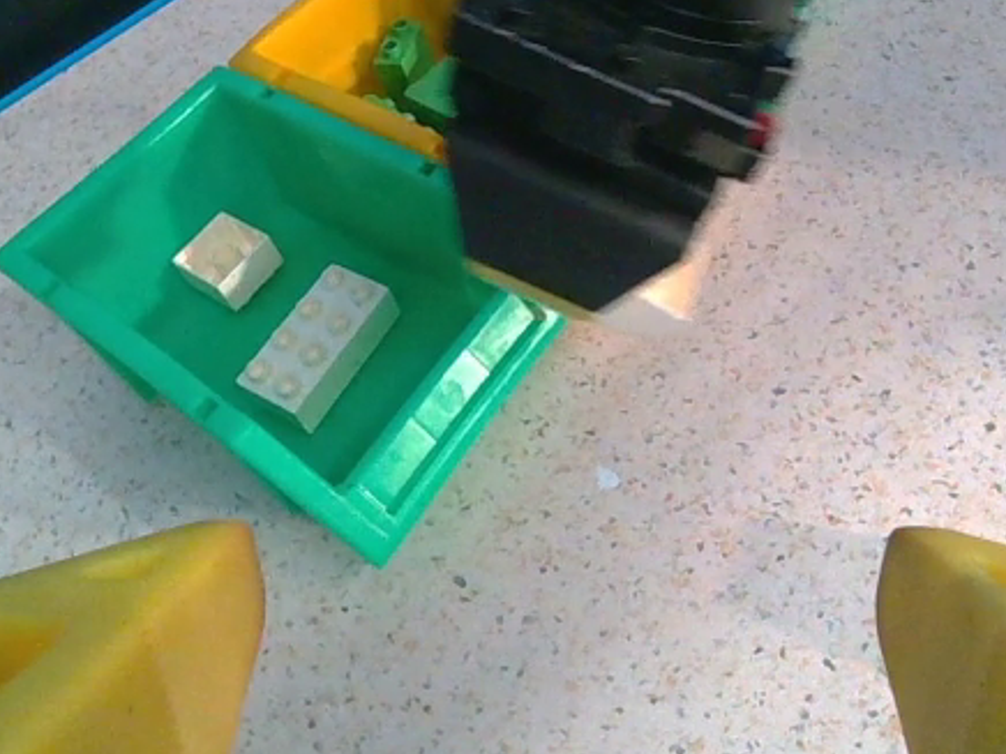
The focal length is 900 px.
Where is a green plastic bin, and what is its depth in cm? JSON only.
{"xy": [347, 199], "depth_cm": 38.2}
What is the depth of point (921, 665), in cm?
8.2
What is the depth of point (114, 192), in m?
0.356
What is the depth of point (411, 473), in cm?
30.3
